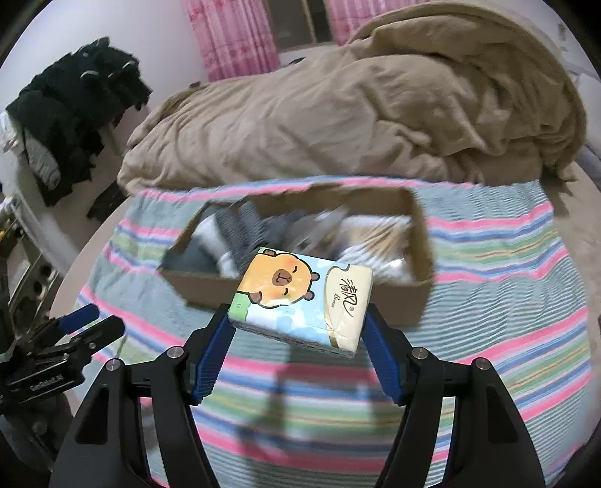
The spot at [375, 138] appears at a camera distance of 0.294 m.
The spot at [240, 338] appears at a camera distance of 0.208 m.
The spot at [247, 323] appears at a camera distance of 0.101 m.
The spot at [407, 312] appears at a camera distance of 0.159 m.
